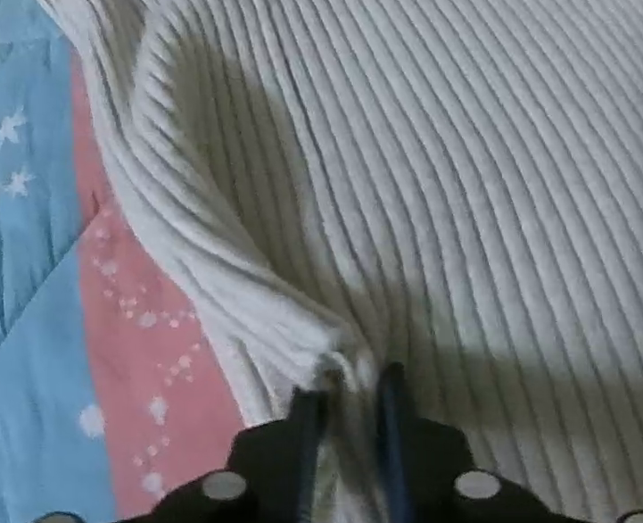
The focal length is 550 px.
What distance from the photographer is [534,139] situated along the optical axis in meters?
0.144

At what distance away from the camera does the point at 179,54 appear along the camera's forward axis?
0.171 metres

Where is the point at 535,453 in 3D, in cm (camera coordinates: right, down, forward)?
(5.0, 4.6, 11.7)

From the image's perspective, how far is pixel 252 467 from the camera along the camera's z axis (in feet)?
0.286

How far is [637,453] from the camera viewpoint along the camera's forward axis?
111mm

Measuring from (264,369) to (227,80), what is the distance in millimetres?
96

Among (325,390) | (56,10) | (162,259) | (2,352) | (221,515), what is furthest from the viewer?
(56,10)

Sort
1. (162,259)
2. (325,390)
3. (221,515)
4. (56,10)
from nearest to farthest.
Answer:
(221,515) < (325,390) < (162,259) < (56,10)

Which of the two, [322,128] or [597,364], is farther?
[322,128]

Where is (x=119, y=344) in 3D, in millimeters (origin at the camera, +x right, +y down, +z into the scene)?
(-61, 25, 157)

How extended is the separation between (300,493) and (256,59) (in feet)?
0.462

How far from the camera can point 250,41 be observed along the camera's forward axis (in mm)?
178

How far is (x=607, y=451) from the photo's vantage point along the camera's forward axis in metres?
0.113

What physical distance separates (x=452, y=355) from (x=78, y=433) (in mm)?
111

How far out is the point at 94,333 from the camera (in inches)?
6.32

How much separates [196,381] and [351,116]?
89 mm

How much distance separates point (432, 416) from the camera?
0.125 metres

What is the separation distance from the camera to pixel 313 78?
168 millimetres

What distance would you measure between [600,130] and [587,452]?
0.294 feet

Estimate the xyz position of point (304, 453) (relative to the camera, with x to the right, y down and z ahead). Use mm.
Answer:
(-3, 33, 91)

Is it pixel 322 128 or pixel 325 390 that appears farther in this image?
pixel 322 128

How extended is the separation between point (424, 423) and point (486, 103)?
98 millimetres
